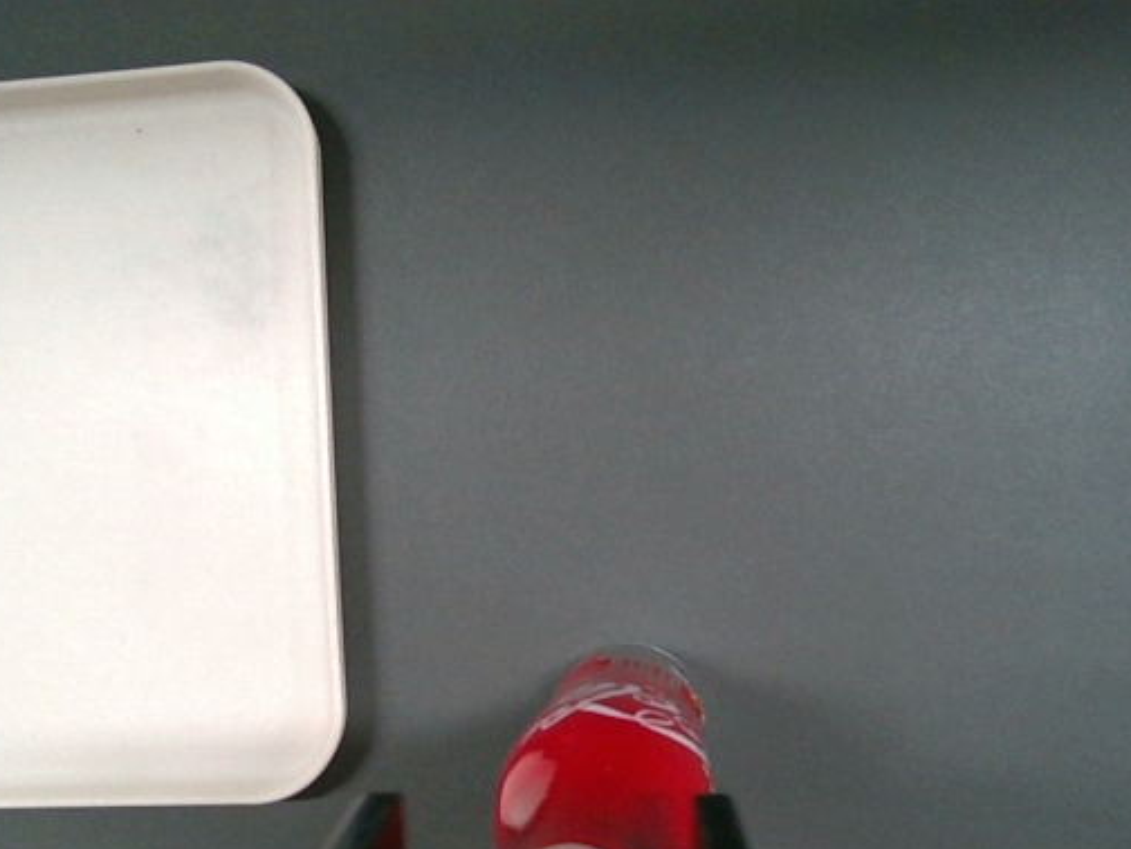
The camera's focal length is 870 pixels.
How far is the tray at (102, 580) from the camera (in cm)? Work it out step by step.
Physical size ≈ 27.3 cm
Opposite edges: (90, 75), (104, 802)
Apparent size = sqrt((104 - 90)^2 + (802 - 75)^2) = 727 px
Depth = focal length * physical size / apparent size = 870 * 27.3 / 727 = 32.7 cm
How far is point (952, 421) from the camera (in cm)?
29.9
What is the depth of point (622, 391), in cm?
30.8
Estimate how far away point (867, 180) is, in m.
0.301
